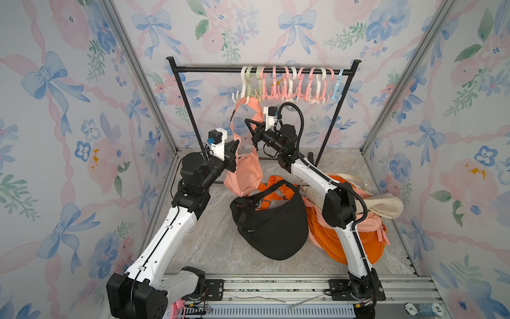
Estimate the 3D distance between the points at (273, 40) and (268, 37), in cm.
2.2
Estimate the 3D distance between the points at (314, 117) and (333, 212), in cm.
66.9
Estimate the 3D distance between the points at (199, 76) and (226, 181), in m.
0.528
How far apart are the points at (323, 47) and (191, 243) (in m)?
1.013
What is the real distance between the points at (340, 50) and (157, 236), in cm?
96.4
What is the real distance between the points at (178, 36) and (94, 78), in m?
0.355
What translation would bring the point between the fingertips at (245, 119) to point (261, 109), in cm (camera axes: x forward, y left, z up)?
-6.4, -6.5, 2.3
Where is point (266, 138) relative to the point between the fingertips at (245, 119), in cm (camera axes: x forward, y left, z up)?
-3.9, -8.5, -8.2
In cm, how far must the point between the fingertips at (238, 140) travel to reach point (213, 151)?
12.8
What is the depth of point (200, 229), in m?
0.916
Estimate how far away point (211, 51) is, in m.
0.848
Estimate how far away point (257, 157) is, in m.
0.929
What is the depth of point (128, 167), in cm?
83.0
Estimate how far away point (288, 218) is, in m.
0.842
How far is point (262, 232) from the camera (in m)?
0.811
